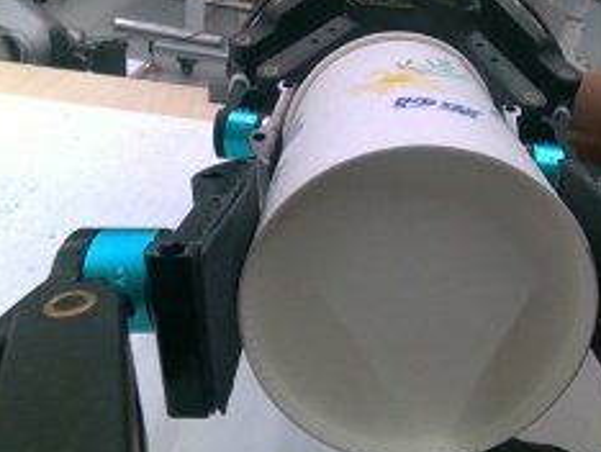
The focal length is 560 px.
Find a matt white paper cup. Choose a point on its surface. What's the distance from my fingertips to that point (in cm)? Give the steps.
Where the fingertips would meet: at (404, 231), depth ~ 11.4 cm
Matt white paper cup: at (419, 278), depth ~ 8.2 cm
Forward = object depth - fingertip depth = 8.2 - 11.4 = -3.2 cm
Right of the fingertips ~ 0.0 cm
Down from the fingertips ~ 0.5 cm
Straight-line distance = sqrt(forward**2 + right**2 + down**2) = sqrt((-3.2)**2 + 0.0**2 + 0.5**2) = 3.2 cm
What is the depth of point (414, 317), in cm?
8.3
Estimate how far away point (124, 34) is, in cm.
248.9
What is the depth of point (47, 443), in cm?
4.9
